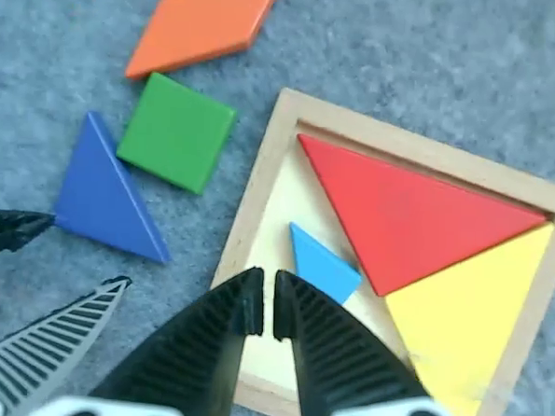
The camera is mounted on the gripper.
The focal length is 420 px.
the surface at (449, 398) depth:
156 mm
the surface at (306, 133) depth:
156 mm
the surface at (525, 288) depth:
151 mm
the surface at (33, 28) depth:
165 mm
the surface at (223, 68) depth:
162 mm
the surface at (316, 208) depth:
161 mm
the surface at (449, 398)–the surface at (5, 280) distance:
179 mm
